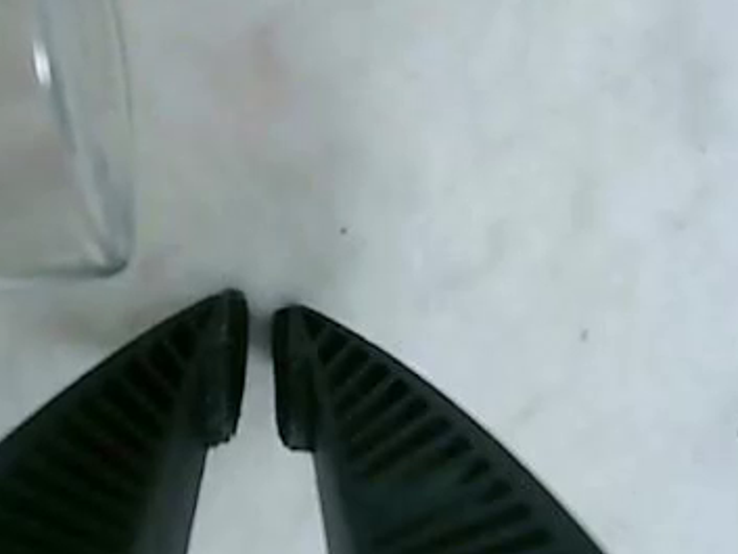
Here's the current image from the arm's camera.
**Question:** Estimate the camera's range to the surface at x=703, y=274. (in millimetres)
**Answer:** 159 millimeters

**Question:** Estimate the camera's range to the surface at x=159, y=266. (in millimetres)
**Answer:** 142 millimeters

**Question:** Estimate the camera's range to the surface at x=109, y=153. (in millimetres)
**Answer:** 131 millimeters

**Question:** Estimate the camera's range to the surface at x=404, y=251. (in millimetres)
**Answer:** 148 millimeters

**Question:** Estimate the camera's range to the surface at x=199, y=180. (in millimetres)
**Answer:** 138 millimeters

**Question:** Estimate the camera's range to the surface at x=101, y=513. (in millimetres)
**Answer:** 97 millimeters

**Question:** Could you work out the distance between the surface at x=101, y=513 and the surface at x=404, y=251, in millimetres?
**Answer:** 67 millimeters

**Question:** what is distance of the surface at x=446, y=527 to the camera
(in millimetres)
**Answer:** 96 millimeters

